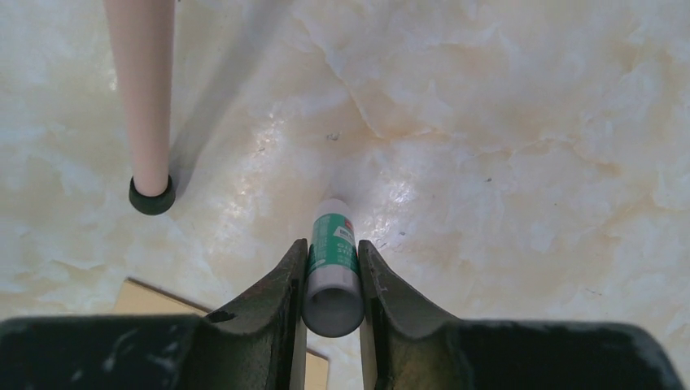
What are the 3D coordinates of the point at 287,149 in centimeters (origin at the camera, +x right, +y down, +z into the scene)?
(-2.9, -2.5, 18.0)

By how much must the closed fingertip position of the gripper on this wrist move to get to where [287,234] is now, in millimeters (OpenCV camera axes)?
(-28, 0, 44)

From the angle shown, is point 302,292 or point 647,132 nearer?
point 302,292

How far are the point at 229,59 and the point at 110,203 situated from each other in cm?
9.8

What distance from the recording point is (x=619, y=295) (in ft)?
0.714

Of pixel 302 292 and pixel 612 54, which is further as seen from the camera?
pixel 612 54

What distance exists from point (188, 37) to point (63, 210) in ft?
0.369

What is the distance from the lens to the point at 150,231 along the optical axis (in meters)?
0.189

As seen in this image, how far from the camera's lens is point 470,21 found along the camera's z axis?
16.7cm

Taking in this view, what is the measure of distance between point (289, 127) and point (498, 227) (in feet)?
0.421

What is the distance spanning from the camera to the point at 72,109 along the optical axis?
16.8cm

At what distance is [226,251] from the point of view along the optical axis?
19.4cm

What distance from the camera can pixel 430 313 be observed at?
65 mm

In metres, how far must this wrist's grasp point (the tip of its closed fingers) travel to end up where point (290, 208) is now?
0.050

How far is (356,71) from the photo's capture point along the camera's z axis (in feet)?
0.560

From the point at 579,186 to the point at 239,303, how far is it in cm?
19.7

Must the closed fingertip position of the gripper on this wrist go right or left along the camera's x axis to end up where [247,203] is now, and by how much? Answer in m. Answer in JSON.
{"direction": "left", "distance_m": 0.048}

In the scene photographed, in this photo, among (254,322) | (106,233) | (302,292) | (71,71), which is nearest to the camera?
(254,322)

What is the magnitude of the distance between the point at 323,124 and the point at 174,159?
78 millimetres

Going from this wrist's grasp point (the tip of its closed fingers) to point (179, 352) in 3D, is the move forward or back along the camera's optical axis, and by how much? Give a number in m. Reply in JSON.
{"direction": "back", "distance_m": 0.118}

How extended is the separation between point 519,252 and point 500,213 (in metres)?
0.029

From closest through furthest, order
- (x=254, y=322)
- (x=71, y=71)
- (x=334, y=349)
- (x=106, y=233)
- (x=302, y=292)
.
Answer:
(x=254, y=322) → (x=302, y=292) → (x=71, y=71) → (x=106, y=233) → (x=334, y=349)

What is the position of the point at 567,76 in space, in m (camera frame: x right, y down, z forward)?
(0.113, -0.061, 0.177)

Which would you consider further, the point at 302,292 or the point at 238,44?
the point at 238,44

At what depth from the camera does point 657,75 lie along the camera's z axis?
0.588ft

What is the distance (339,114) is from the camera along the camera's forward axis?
17.6 cm

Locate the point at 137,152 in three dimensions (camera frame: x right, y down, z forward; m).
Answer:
(-0.074, -0.016, 0.124)
